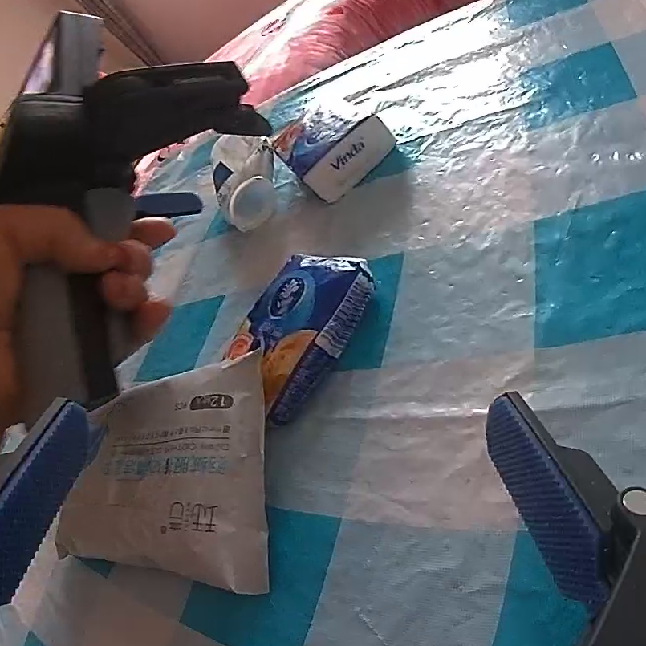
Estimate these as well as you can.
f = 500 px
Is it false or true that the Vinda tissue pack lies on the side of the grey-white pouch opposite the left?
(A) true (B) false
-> A
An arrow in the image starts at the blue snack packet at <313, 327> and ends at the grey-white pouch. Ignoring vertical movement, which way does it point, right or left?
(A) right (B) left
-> B
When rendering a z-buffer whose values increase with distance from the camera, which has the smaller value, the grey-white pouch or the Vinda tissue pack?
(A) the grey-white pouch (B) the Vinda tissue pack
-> A
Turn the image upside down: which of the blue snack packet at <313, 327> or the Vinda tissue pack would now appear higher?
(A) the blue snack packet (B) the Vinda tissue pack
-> A
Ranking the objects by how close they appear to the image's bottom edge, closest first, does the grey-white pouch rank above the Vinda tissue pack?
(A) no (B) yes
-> B
